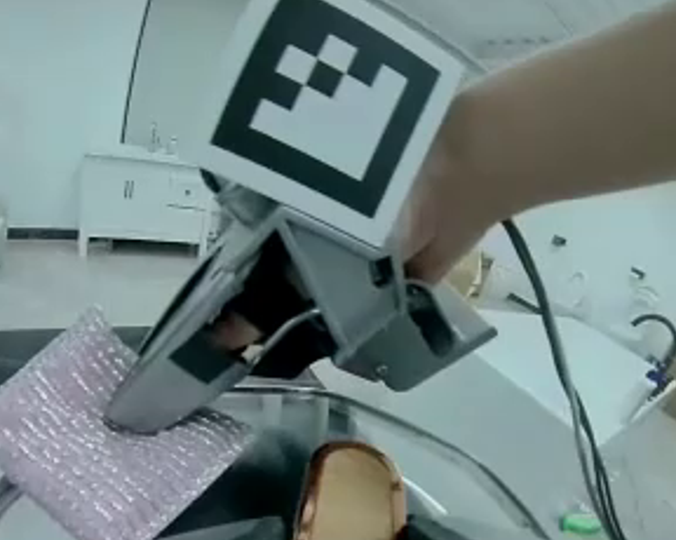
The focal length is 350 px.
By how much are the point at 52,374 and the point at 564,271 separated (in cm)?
508.0

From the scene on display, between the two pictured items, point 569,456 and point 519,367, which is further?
point 519,367

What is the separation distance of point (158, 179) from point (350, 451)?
110.46 inches

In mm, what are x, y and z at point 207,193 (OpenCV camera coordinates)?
(-989, -605, 2684)

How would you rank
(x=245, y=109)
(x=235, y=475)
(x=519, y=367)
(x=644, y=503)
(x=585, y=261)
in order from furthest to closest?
(x=585, y=261)
(x=644, y=503)
(x=519, y=367)
(x=235, y=475)
(x=245, y=109)

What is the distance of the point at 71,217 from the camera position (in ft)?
8.358

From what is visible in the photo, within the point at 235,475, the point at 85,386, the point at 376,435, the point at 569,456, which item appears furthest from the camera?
the point at 569,456

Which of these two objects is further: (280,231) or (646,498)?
(646,498)

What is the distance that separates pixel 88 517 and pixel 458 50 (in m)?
4.714

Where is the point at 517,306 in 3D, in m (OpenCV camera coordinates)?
(2.367, 0.414, 4.380)

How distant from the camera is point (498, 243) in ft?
15.663

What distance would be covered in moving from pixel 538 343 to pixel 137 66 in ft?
11.002

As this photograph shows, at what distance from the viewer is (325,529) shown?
9.0cm

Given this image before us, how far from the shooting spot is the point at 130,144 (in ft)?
9.052

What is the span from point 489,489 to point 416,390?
3.297 feet

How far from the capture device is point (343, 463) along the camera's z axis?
0.107 meters

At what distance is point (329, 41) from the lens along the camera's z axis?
95mm

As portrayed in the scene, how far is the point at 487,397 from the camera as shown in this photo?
0.909 metres

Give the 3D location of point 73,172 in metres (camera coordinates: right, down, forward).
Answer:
(-2.060, -0.853, 2.481)

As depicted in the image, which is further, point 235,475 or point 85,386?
point 235,475

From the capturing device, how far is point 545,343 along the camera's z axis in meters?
1.247

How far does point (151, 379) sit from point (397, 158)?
11.8 centimetres

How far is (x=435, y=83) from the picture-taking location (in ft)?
0.336
